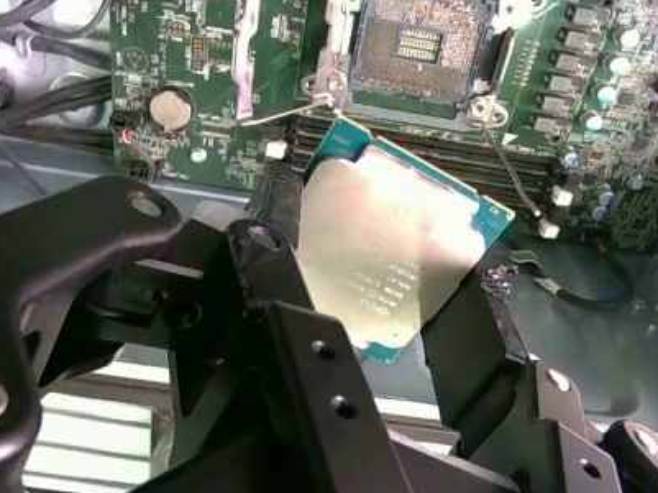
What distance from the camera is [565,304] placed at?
32.0 cm

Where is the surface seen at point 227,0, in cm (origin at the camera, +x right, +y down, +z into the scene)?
(-4.6, -11.1, 30.0)

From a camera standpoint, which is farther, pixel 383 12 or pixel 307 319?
pixel 383 12

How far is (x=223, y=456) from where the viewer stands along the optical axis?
7.3cm

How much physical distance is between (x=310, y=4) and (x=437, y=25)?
0.06m

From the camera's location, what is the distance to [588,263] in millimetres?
348

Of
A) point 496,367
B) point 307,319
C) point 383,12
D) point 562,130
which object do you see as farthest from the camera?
point 562,130

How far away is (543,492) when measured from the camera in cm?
8.6

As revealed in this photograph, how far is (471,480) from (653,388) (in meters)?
0.22

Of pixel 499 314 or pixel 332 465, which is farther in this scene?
pixel 499 314

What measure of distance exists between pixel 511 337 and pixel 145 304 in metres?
0.07

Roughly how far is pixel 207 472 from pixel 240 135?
0.28m

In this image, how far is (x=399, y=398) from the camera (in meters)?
0.23

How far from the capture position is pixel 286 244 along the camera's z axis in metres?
0.11

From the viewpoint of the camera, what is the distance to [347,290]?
0.483ft

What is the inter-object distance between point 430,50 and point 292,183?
0.626 feet

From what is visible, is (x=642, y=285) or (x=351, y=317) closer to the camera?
(x=351, y=317)

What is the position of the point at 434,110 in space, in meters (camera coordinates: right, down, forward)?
(0.052, -0.066, 0.323)

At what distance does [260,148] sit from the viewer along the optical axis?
33.6 cm

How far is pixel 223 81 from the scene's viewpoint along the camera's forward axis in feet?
1.05

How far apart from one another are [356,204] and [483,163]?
0.21 meters

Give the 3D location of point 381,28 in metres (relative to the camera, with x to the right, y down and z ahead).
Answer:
(0.024, -0.099, 0.301)

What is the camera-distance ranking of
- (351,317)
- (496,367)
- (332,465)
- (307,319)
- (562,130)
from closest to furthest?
(332,465)
(307,319)
(496,367)
(351,317)
(562,130)
